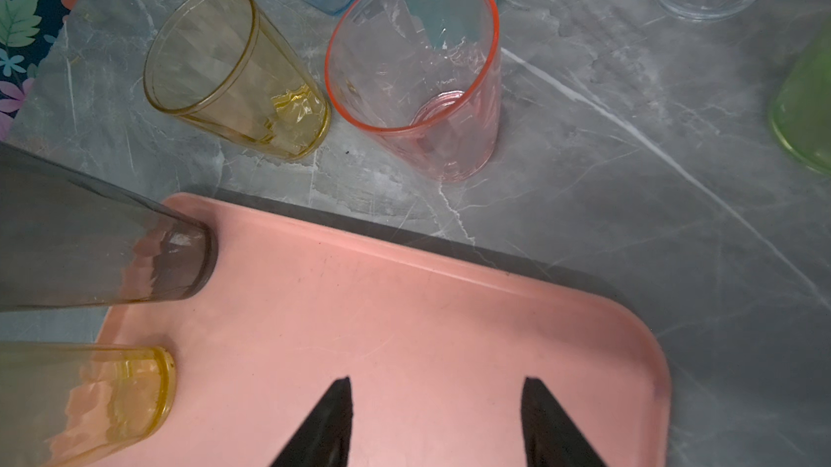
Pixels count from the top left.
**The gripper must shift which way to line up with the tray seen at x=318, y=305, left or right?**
Left

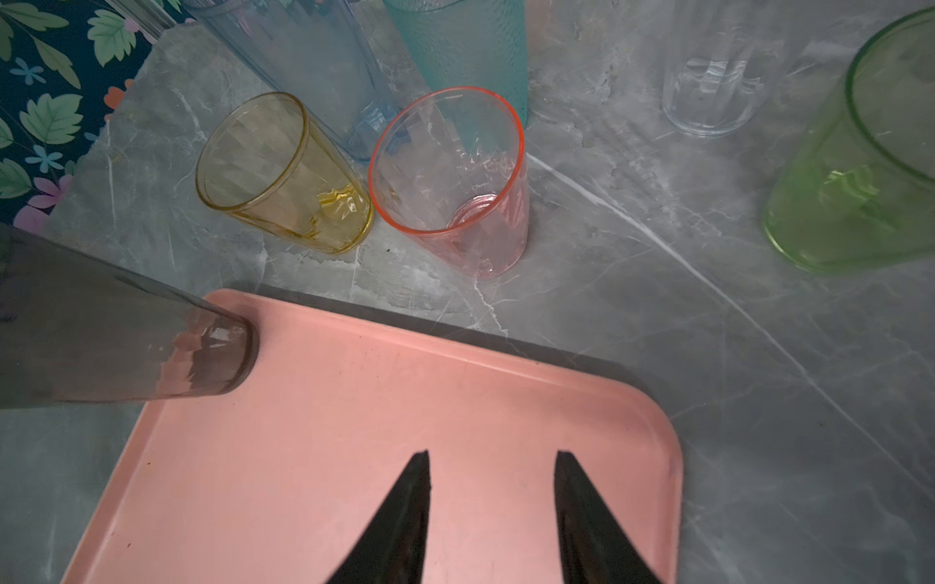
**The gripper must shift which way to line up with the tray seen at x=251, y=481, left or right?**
Left

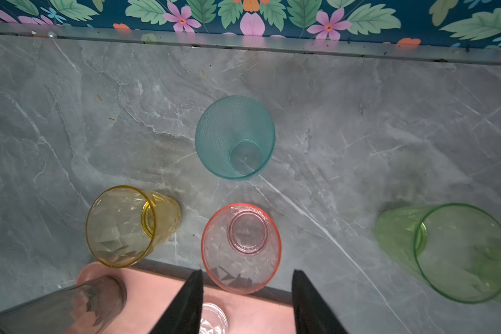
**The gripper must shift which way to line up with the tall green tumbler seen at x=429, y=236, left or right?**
Right

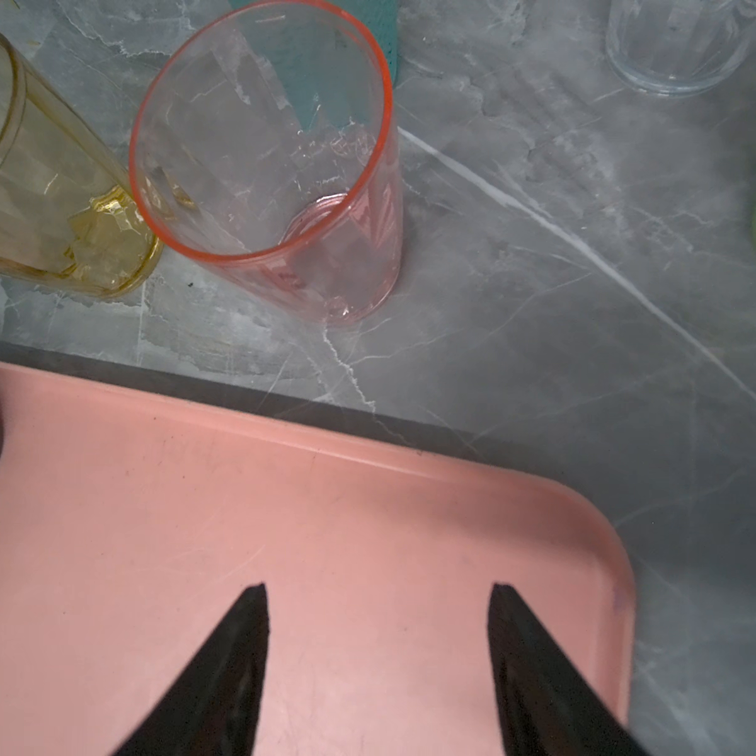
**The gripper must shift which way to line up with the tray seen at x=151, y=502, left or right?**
Left

